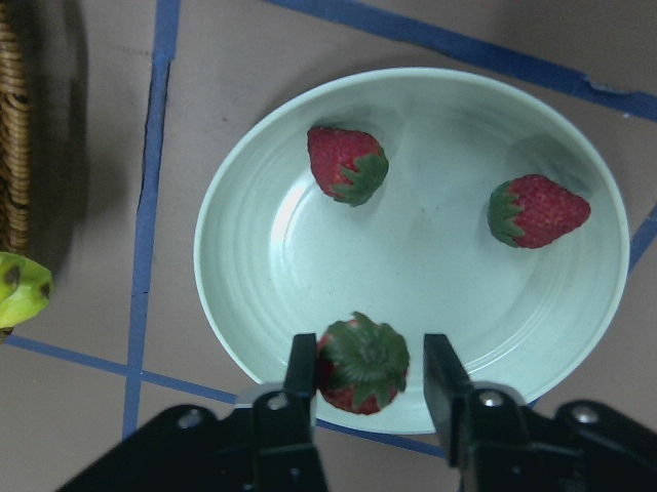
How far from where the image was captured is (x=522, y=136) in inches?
7.76

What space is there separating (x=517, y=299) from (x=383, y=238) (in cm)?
7.6

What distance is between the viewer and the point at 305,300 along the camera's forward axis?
25.5 centimetres

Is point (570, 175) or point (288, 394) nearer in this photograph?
point (288, 394)

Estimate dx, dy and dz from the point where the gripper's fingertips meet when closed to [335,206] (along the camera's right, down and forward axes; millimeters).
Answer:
(-12, -57, 67)

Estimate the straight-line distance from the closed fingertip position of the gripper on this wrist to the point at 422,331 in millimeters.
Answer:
106

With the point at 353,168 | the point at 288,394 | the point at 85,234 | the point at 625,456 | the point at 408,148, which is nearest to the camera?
the point at 625,456

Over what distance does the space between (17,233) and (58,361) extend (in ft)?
0.42

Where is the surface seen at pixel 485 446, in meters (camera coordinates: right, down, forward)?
(0.027, 0.037, 0.087)

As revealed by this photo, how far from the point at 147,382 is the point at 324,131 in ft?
0.70

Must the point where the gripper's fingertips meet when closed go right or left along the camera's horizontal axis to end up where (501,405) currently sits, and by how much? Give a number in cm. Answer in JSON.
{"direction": "right", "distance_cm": 2.5}

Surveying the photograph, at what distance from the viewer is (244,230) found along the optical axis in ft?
0.75

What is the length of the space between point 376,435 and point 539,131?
0.22 meters

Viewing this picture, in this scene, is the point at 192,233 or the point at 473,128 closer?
the point at 473,128

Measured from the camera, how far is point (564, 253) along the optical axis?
22.4cm

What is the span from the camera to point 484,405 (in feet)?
0.35

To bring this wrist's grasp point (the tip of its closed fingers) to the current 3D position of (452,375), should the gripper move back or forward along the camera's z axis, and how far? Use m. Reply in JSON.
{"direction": "back", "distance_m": 0.034}

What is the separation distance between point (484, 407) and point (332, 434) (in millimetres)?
233

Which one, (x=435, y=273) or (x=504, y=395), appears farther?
(x=435, y=273)

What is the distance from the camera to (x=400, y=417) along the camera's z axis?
27.3 cm

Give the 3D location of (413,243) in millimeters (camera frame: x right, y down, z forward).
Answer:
(37, -1, 234)

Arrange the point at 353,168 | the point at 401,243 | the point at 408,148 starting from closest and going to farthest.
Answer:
the point at 353,168, the point at 408,148, the point at 401,243

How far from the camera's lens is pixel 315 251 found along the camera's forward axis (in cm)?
23.9

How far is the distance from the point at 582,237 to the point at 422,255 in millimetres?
72

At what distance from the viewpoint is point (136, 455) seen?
0.09 meters

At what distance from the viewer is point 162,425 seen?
10.2cm

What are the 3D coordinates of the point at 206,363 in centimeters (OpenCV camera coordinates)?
(-8.0, 7.3, 29.6)
